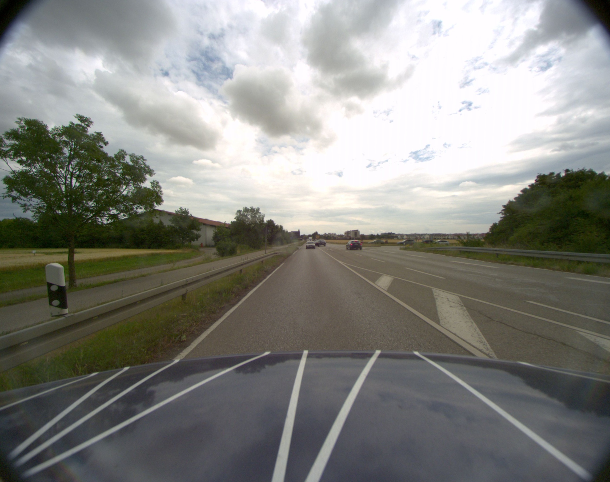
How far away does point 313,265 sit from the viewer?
1396cm

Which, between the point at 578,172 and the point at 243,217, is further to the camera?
the point at 243,217

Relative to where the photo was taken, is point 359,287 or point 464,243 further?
point 464,243

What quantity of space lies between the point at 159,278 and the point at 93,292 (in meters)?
3.03

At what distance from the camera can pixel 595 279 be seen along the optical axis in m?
7.46

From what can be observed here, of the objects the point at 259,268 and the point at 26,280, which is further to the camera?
the point at 26,280

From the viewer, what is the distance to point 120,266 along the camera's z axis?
19.9 metres

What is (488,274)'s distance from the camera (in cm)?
906

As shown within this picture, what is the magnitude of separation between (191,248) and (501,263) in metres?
43.6

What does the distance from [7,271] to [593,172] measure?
52970mm

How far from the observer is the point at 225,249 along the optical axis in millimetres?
25193

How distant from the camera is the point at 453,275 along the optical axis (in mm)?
9136

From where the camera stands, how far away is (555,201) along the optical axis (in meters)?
14.8

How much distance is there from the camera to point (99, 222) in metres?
9.16

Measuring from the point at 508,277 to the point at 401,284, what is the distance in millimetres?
4559

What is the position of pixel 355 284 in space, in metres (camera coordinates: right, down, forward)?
(1.80, 1.51, 7.89)

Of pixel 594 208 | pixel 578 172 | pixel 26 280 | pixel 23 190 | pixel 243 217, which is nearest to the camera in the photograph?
pixel 23 190

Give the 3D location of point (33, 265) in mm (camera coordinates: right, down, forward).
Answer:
(-21535, 1713, 16920)

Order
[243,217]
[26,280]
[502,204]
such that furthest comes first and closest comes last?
[243,217] → [502,204] → [26,280]

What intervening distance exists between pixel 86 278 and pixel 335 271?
54.0ft

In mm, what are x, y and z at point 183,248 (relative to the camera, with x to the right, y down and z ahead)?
(-22400, 991, 38996)

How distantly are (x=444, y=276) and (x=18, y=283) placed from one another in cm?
2149

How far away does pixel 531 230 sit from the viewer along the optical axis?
52.9ft
